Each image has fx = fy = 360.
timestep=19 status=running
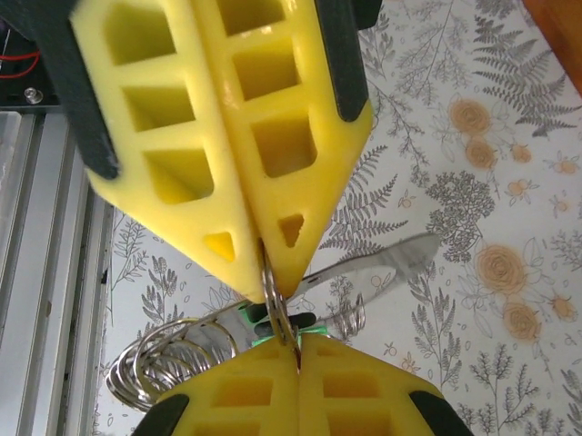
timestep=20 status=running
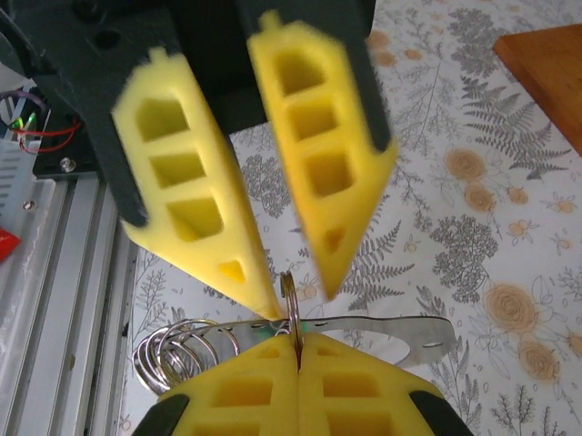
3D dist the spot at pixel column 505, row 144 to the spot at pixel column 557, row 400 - 0.244 meters
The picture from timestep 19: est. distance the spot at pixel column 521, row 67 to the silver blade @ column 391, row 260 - 0.260 meters
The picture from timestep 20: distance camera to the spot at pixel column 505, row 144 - 0.375 meters
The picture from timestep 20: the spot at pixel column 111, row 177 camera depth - 0.078 meters
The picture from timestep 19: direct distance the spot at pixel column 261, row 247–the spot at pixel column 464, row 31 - 0.416 meters
